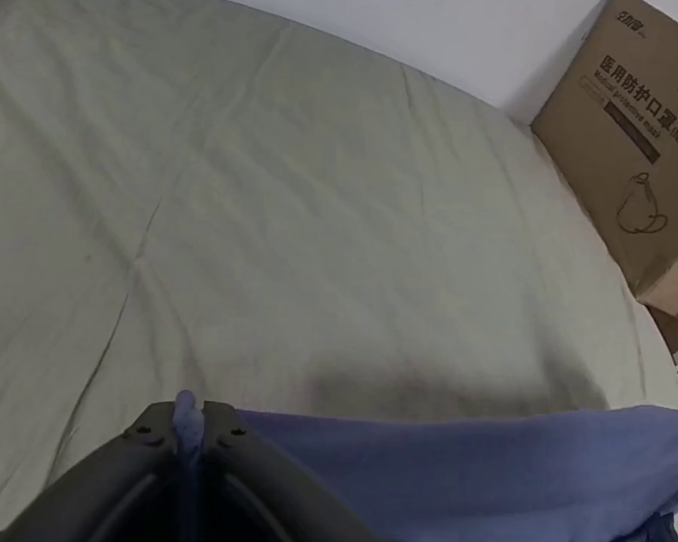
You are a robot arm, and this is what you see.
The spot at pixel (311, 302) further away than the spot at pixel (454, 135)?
No
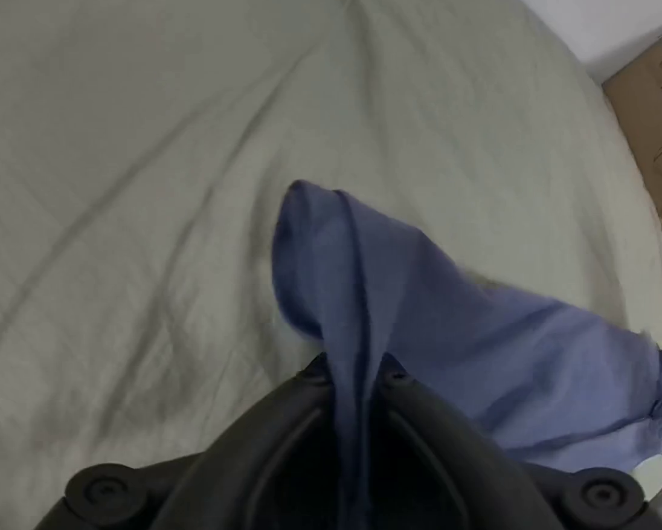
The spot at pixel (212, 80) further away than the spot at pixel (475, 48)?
No
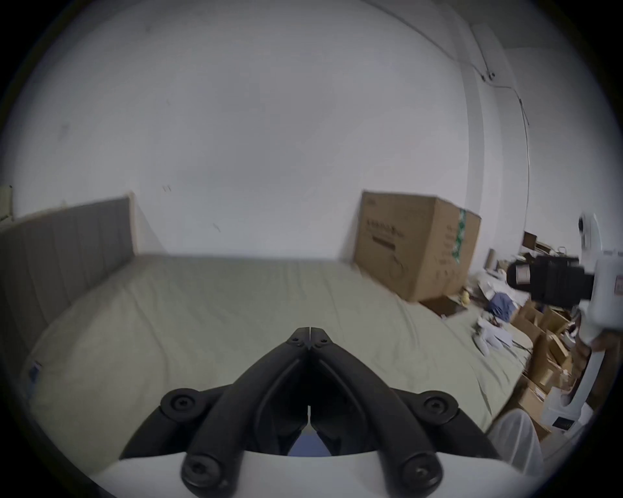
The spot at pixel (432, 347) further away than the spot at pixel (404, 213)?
No
